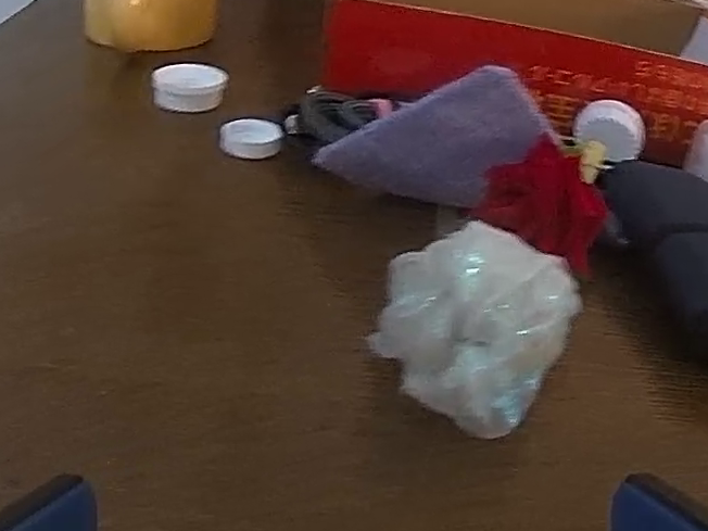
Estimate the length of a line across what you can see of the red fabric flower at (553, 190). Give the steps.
True span ≈ 4.7 cm
Endpoints: (506, 164), (607, 221)
Span in the image = √((607 - 506)² + (221 - 164)²) = 116 px
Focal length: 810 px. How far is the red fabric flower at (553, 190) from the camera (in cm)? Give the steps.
Depth = focal length × true span / span in the image = 810 × 4.7 / 116 = 32.8 cm
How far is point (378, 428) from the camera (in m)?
0.256
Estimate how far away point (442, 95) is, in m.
0.318
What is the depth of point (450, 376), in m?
0.244
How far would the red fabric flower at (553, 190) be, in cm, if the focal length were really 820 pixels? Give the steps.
Depth = focal length × true span / span in the image = 820 × 4.7 / 116 = 33.2 cm
